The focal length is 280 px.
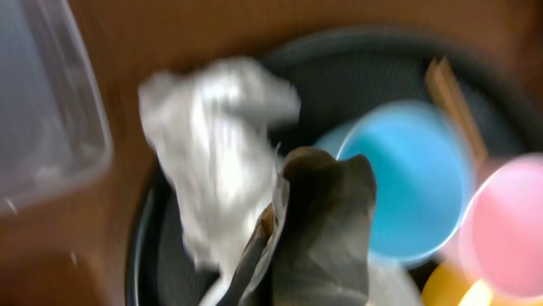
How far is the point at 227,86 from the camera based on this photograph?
17.8 cm

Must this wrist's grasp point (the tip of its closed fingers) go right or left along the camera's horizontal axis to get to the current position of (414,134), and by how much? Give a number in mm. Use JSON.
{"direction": "right", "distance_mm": 82}

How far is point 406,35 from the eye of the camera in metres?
0.212

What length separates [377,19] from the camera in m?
0.229

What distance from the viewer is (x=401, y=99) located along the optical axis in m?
0.228

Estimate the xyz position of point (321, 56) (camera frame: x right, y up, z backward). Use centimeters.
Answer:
(3.9, 7.6, -21.7)

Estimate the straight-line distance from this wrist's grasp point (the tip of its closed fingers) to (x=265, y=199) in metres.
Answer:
0.084

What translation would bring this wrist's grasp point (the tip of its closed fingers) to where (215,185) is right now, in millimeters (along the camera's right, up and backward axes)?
(-36, 13, -82)

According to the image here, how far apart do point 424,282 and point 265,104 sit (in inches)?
8.04

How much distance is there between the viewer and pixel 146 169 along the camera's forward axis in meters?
0.206

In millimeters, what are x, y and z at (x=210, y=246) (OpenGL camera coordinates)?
(-42, -63, -187)

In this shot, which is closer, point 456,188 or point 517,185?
point 456,188

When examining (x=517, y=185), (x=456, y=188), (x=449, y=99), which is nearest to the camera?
(x=456, y=188)

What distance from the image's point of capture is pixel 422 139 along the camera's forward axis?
156 mm

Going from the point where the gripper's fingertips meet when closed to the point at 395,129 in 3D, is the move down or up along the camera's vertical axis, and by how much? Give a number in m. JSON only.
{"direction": "up", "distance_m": 0.048}

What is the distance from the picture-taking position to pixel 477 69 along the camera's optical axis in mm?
223

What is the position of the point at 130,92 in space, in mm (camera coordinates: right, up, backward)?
(-105, 45, -203)

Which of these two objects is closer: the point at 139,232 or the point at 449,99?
the point at 139,232

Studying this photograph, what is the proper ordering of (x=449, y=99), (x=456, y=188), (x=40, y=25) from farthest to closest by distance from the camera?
(x=449, y=99), (x=40, y=25), (x=456, y=188)

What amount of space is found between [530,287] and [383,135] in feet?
0.391

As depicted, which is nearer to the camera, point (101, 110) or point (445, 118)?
point (101, 110)

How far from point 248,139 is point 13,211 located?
0.175 metres

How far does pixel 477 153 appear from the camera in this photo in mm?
237

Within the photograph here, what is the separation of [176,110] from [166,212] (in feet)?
0.255

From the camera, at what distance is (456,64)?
0.224m

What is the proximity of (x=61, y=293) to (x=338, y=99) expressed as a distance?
254mm

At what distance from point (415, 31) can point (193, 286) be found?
0.275 meters
